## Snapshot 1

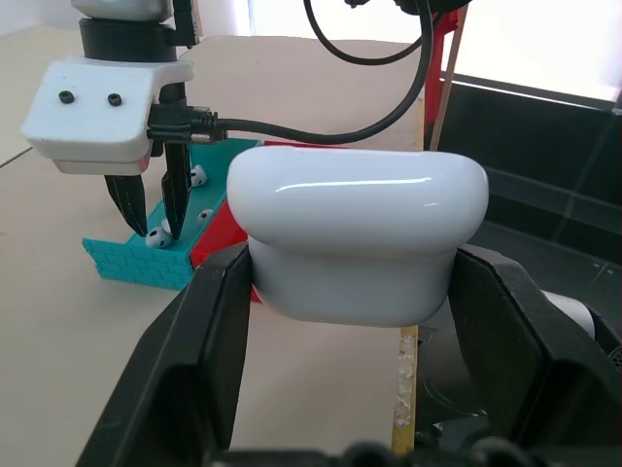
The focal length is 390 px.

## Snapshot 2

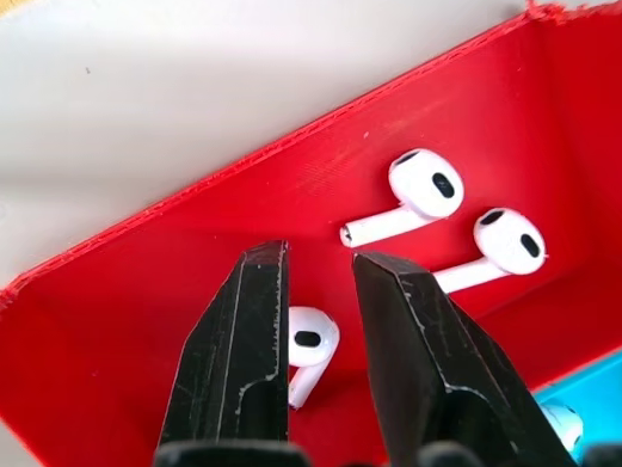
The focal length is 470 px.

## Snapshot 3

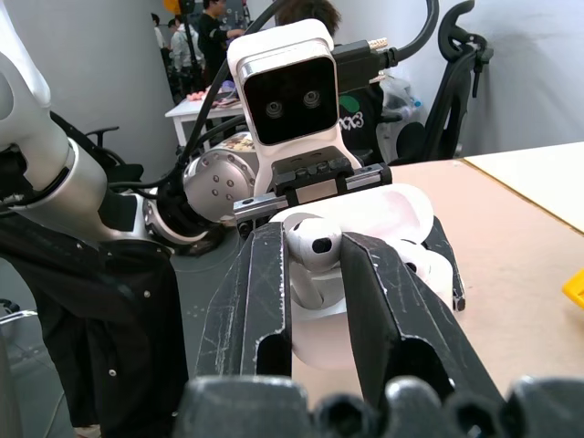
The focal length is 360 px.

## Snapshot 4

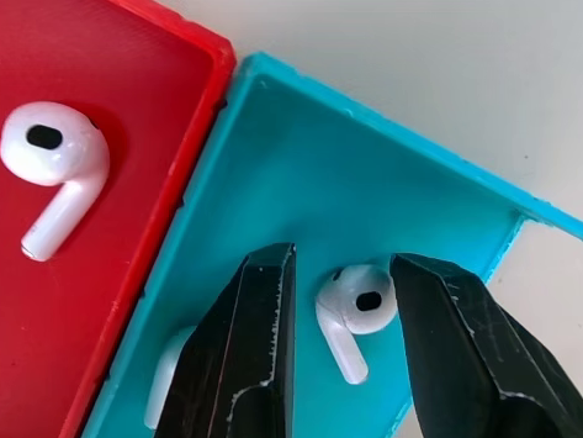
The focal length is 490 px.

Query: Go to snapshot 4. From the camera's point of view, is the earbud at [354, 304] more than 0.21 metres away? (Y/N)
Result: N
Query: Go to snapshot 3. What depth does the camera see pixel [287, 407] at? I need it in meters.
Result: 0.043 metres
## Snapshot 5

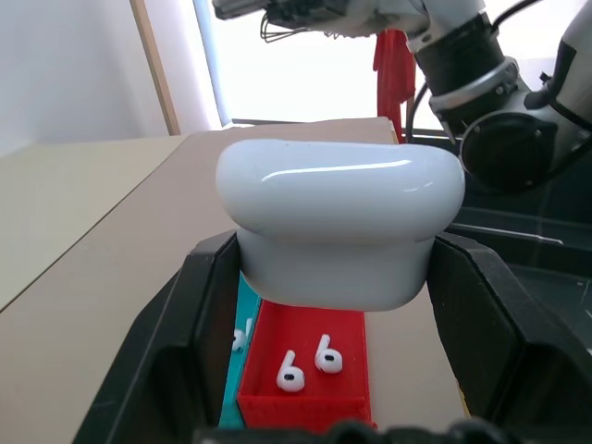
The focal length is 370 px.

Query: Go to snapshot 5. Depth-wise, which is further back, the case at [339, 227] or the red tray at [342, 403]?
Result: The red tray
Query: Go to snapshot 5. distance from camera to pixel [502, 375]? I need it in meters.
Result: 0.062 metres
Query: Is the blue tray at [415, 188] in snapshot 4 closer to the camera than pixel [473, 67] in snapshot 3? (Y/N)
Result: Y
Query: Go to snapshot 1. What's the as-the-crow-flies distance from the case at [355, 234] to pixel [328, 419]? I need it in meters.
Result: 0.138 metres
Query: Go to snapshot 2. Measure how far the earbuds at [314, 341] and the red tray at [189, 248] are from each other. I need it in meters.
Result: 0.040 metres
